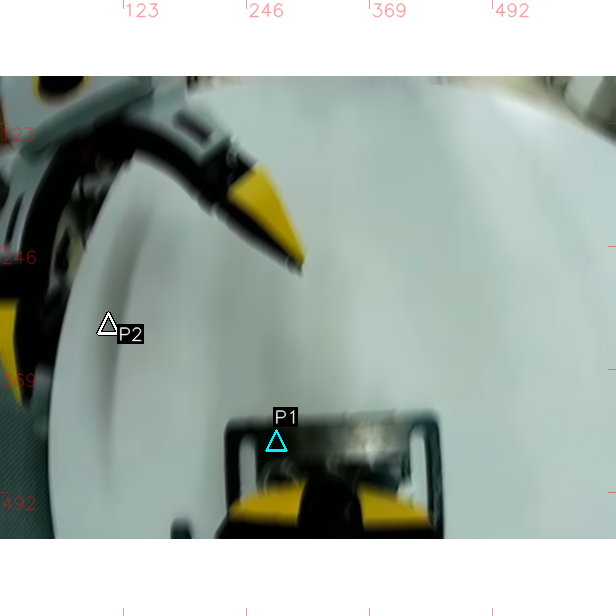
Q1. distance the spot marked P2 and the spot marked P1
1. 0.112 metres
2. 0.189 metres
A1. 2

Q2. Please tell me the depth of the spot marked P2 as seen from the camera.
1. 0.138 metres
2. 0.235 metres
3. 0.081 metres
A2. 2

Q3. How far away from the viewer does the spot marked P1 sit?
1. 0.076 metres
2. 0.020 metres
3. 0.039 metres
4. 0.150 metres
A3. 4

